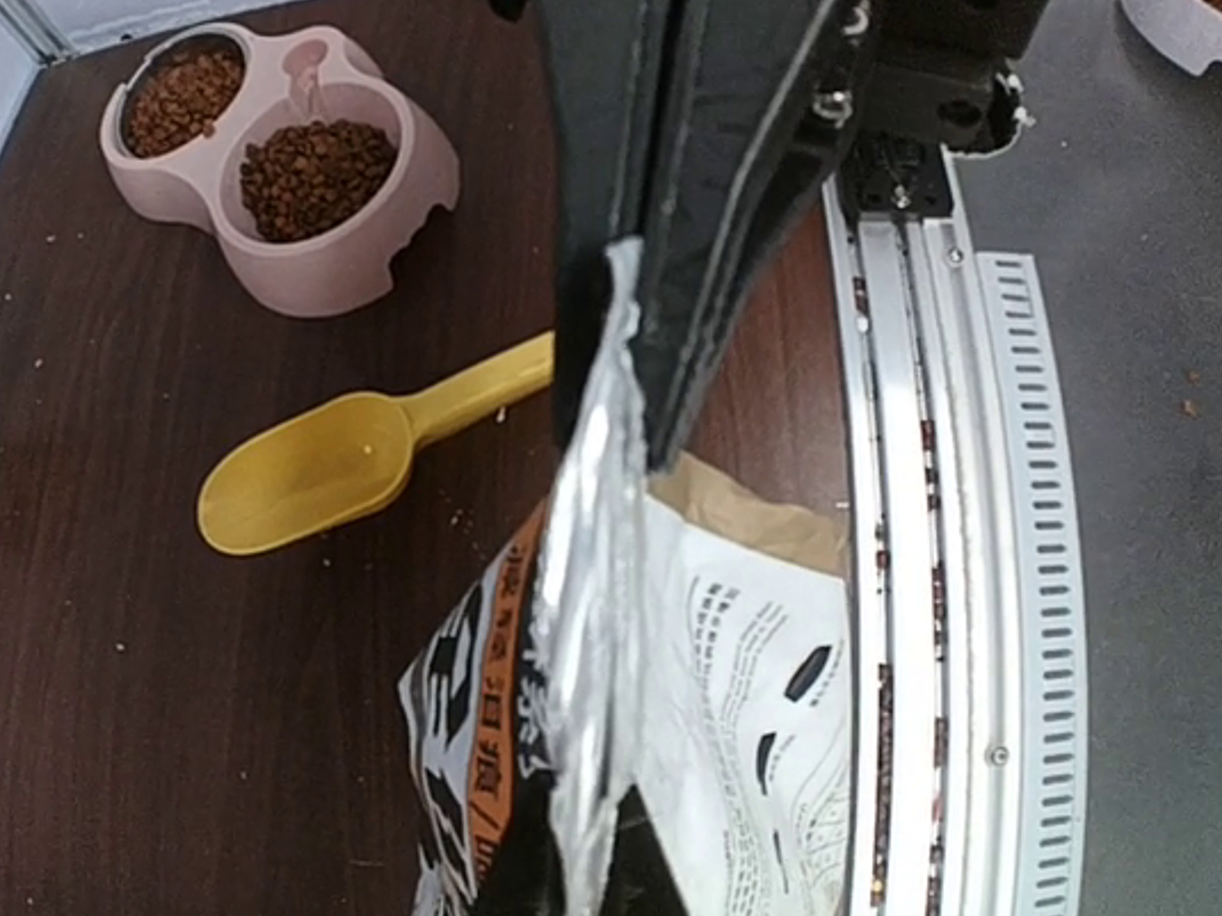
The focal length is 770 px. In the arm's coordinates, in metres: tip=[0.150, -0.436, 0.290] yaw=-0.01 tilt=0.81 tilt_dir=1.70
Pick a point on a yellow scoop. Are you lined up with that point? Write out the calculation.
Yellow scoop: pixel (325, 469)
Where the gripper would land if lowered straight down: (577, 804)
Error right in the image ≈ -0.166 m
Error up in the image ≈ 0.123 m
Image right, in the arm's axes = (cos(yaw), sin(yaw)) = (cos(-0.01), sin(-0.01)) = (1.000, -0.010)
Image up, in the arm's axes = (-sin(yaw), cos(yaw)) = (0.010, 1.000)
Move = error right × image right + error up × image up = -0.166 × (1.000, -0.010) + 0.123 × (0.010, 1.000) = (-0.165, 0.125) m
Target = tip + move = (0.150, -0.436) + (-0.165, 0.125) = (-0.015, -0.311) m
Distance to move = √((-0.165)² + 0.125²) = 0.207 m
Lined up (within 0.02 m)? 0.207 ≥ 0.02, so no
